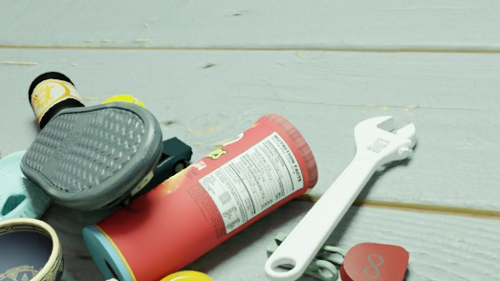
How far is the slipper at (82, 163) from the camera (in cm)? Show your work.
Opposite edges: (21, 159), (159, 159)
Real size across the view ≈ 13.4 cm
Apparent size = 159 - 21 = 138 px
Focal length ≈ 880 px
Distance = focal length * real size / apparent size = 880 * 13.4 / 138 = 85.4 cm
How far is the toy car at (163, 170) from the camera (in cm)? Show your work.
Opposite edges: (172, 137), (125, 204)
Real size across the view ≈ 8.7 cm
Apparent size = sqrt((172 - 125)^2 + (204 - 137)^2) = 82 px
Distance = focal length * real size / apparent size = 880 * 8.7 / 82 = 93.4 cm
